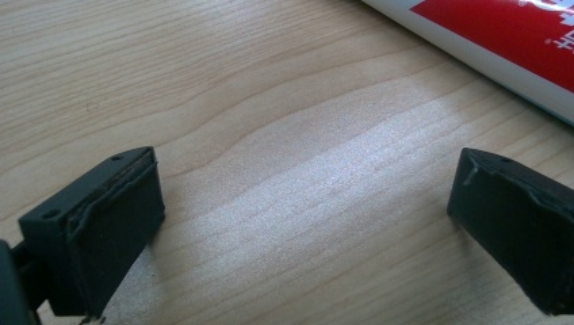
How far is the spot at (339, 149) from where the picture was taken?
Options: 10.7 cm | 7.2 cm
10.7 cm
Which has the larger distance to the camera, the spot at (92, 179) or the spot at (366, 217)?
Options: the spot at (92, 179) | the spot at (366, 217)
the spot at (366, 217)
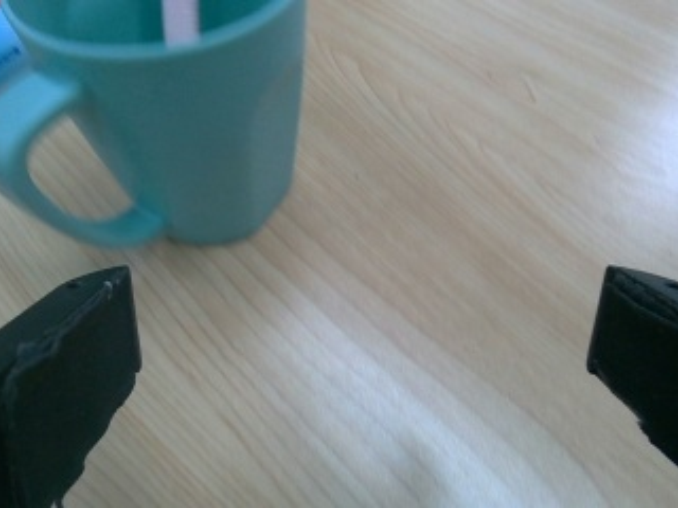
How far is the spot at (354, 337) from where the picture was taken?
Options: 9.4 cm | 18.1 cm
18.1 cm
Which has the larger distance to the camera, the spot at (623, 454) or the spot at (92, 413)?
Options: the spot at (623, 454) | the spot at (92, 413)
the spot at (623, 454)
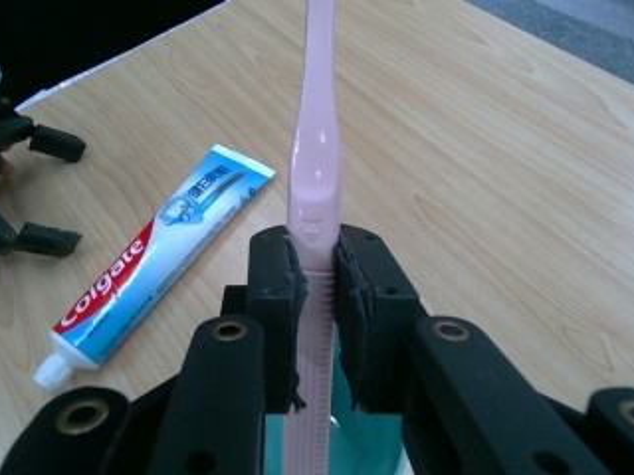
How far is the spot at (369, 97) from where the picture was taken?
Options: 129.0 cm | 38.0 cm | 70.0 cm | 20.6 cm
38.0 cm
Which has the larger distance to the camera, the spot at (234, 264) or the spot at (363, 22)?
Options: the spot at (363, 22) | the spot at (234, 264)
the spot at (363, 22)
